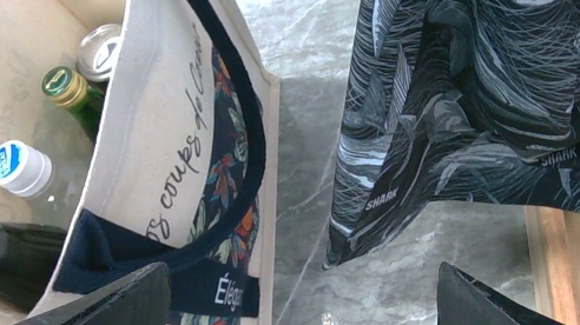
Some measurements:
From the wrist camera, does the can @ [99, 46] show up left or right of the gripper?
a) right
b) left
b
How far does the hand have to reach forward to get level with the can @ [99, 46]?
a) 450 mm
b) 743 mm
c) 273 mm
c
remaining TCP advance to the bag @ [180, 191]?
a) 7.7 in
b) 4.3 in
b
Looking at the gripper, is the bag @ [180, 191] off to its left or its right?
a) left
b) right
a
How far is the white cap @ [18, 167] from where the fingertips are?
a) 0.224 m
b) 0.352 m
a
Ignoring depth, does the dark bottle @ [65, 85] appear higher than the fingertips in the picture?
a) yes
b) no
a
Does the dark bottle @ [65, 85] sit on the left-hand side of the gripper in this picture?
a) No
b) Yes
b
